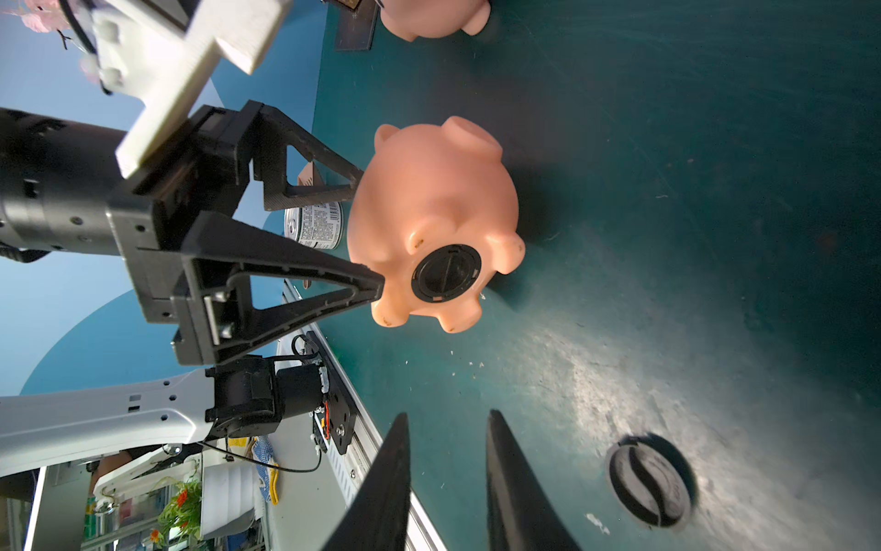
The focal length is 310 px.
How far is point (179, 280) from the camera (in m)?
0.127
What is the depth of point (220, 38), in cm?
12.0
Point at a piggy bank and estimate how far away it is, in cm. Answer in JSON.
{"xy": [432, 216], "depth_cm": 15.6}
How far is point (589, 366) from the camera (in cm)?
17.6
